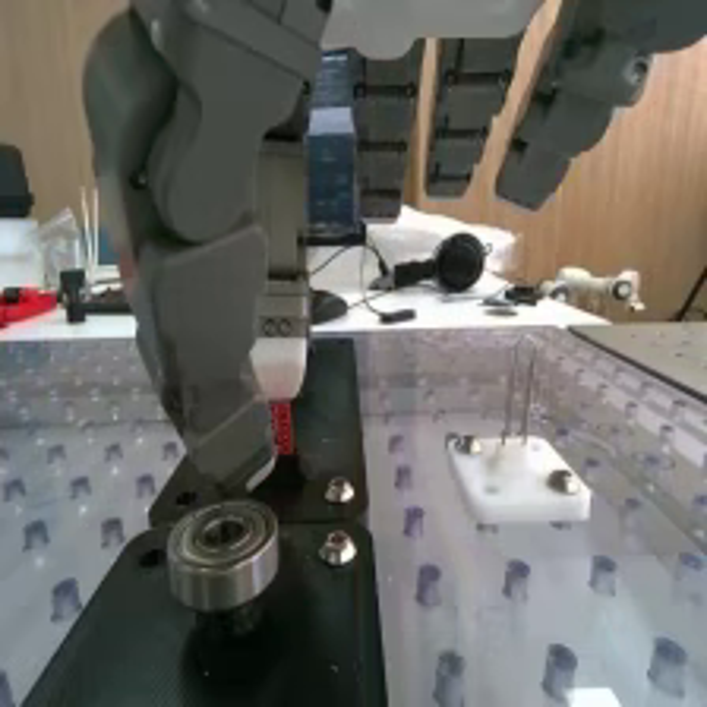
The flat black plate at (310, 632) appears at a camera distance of 9.3 centimeters.
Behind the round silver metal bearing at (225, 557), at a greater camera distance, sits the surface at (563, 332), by 26.4 centimeters.
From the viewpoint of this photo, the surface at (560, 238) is 262.8 centimeters away.
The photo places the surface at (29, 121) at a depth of 254.7 centimeters.
